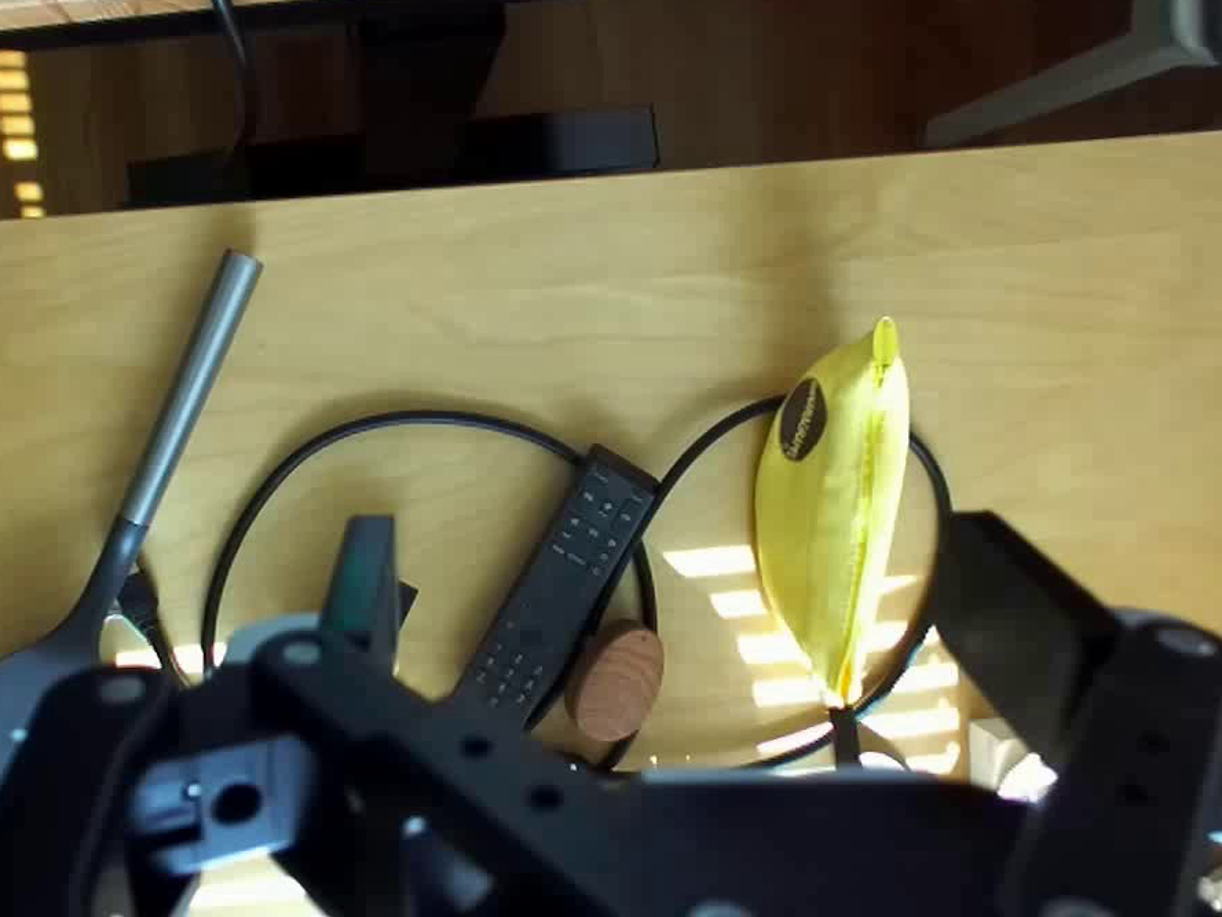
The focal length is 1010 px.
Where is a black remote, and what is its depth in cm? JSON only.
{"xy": [560, 585], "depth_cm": 57.5}
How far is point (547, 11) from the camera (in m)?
1.410
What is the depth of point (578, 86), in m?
1.422
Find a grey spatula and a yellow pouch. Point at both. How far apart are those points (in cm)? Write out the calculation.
Grey spatula: pixel (165, 450), depth ≈ 54.9 cm
Yellow pouch: pixel (827, 506), depth ≈ 57.2 cm
Difference in the image plane ≈ 36.9 cm
Depth difference = 57.2 − 54.9 = 2.3 cm
Straight-line distance = √(difference in the image plane² + depth difference²) = √(36.9² + 2.3²) = 37.0 cm
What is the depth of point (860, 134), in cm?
147.1
